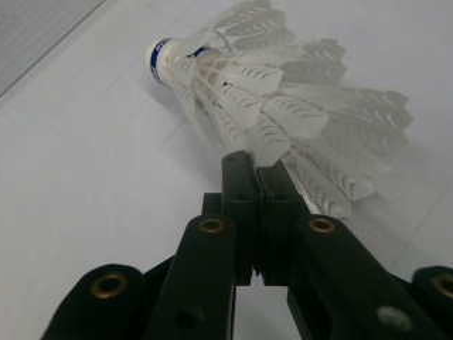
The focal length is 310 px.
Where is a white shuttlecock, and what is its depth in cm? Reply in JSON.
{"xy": [269, 106], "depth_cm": 10.4}
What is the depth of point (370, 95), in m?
0.110
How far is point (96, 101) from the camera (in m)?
0.192
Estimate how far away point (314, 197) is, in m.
0.117
